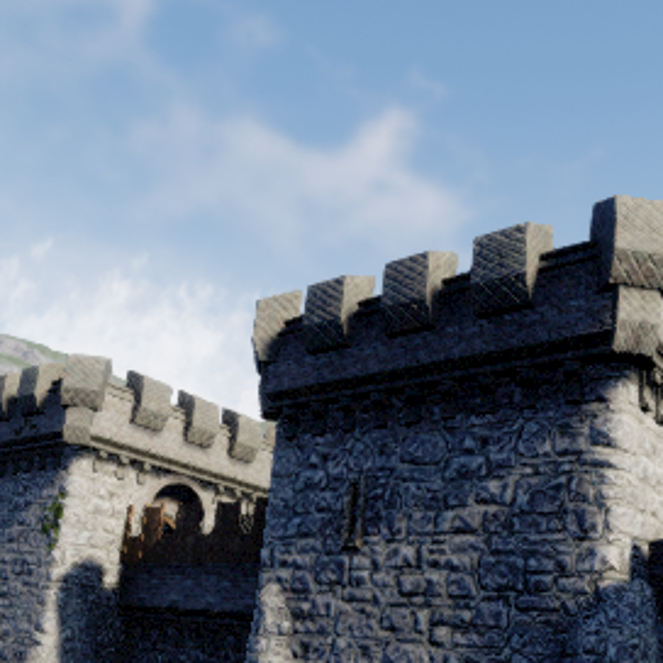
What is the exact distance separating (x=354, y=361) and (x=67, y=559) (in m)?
14.1

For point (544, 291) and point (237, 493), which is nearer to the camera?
point (544, 291)

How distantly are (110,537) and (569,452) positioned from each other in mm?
18927

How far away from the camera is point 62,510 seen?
27.5m

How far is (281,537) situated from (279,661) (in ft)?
10.8

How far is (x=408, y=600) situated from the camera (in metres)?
17.0

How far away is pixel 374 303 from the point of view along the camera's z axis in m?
20.6

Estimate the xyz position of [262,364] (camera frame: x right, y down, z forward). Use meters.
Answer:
(-1.96, 1.07, 22.29)

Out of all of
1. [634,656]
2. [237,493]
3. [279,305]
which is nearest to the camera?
[634,656]

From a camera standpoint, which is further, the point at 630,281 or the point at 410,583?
the point at 410,583

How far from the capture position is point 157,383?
99.8 ft

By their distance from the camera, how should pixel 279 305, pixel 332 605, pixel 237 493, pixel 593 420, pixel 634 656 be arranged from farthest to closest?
pixel 237 493 → pixel 279 305 → pixel 332 605 → pixel 593 420 → pixel 634 656

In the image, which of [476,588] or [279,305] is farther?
[279,305]

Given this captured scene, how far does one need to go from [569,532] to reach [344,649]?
6152mm

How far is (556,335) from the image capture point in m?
16.7

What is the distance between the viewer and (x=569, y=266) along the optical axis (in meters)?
17.2

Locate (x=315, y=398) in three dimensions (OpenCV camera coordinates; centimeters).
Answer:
(-42, 189, 2071)

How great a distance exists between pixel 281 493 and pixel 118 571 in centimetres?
1112

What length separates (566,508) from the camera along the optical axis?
15.6m

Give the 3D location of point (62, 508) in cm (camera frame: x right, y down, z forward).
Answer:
(-978, 648, 2757)

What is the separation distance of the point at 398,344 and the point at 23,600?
17.7 m

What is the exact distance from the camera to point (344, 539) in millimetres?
18704

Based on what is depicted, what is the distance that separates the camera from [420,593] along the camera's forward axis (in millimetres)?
16899
